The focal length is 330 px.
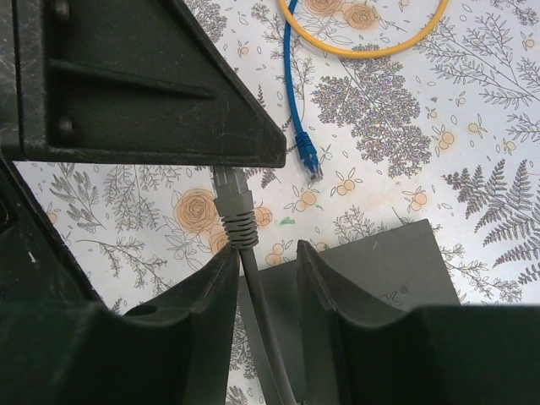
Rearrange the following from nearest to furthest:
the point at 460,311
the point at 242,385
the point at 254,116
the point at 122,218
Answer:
the point at 460,311 < the point at 254,116 < the point at 242,385 < the point at 122,218

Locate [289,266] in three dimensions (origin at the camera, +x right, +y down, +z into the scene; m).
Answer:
(0.015, 0.049, 0.254)

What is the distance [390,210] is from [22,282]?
13.15 inches

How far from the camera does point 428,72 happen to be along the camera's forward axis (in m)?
0.299

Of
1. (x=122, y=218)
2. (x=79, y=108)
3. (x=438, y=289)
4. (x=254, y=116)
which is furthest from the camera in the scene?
(x=122, y=218)

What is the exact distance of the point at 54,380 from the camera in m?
0.030

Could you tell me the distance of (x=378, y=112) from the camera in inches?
11.68

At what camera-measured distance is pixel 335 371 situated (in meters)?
0.058

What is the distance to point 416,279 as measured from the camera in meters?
0.244

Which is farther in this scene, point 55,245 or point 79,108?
point 55,245

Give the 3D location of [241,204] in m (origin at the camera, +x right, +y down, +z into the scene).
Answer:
(-0.011, 0.001, 0.128)

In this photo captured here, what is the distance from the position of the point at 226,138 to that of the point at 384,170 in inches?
8.10

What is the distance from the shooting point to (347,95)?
0.301 metres

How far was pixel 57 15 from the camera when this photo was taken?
84mm

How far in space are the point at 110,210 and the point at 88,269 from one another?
0.180 feet

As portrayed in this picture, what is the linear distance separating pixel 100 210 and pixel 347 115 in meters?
0.240

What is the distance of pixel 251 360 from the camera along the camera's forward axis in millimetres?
268

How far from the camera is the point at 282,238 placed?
0.284 m

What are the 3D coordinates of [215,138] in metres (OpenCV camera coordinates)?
(-0.019, -0.022, 0.114)

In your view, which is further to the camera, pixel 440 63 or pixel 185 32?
pixel 440 63

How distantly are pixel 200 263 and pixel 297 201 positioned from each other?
9.9 cm

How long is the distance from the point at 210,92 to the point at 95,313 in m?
0.090
